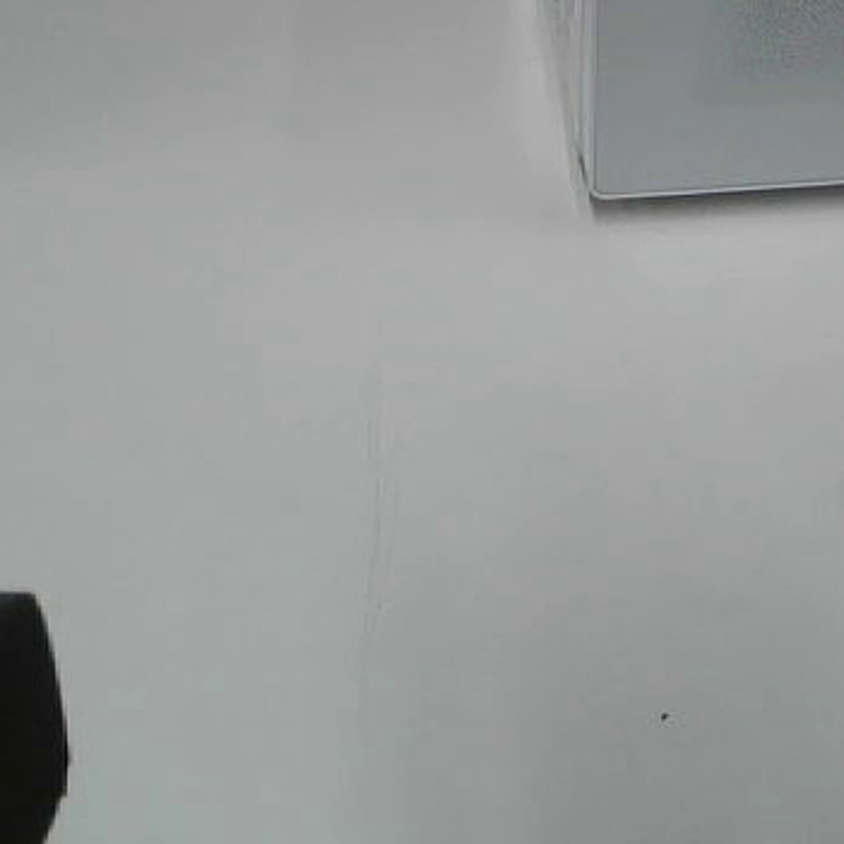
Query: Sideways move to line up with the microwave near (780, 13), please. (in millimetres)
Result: 103 millimetres to the right.
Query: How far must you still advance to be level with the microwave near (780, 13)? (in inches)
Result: About 14.7 inches.
